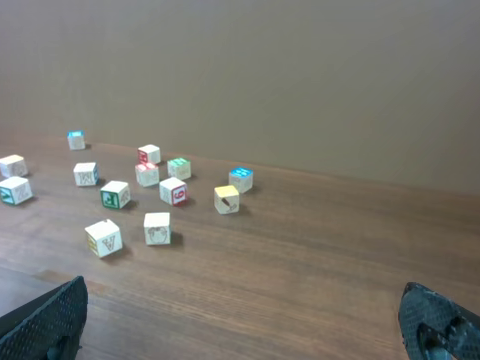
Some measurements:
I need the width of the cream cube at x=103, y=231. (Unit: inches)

1.6 in

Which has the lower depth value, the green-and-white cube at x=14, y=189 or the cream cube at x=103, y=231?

the cream cube

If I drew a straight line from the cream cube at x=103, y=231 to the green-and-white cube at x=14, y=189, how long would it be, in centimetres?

20.2 cm

